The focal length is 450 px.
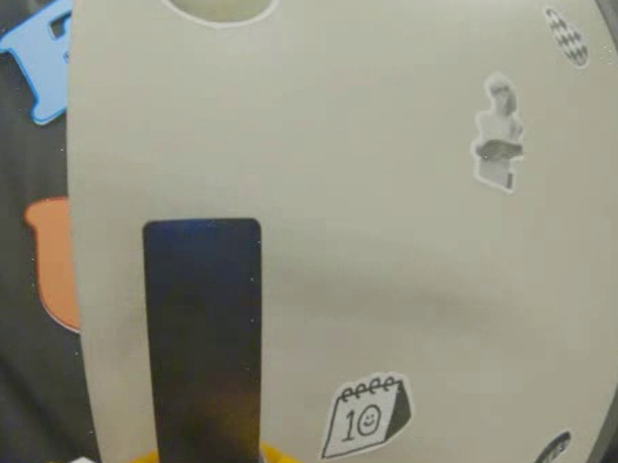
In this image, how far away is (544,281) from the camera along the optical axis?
223 millimetres

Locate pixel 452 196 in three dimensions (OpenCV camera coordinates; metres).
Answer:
(0.066, -0.020, 0.199)

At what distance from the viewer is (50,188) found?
0.789m

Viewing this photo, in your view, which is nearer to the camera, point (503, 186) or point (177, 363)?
point (177, 363)

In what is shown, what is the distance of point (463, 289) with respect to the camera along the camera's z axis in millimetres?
205

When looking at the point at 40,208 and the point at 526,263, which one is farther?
the point at 40,208

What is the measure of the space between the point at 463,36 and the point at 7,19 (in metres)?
1.138

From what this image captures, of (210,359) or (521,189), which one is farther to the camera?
(521,189)

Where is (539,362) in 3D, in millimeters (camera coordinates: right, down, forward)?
(140, 79, 229)

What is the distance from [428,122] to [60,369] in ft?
2.796

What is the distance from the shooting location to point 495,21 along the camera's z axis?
204 mm

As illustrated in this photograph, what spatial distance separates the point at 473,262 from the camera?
20.6cm

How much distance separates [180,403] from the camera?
11.1 cm

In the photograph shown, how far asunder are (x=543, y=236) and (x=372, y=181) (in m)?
0.110

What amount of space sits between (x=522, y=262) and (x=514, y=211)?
0.030 meters

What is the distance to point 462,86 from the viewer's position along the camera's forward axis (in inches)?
7.80

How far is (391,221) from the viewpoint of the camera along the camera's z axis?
0.617ft

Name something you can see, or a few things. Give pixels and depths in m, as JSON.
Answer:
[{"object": "white shoe cabinet door", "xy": [414, 232], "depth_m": 0.193}]
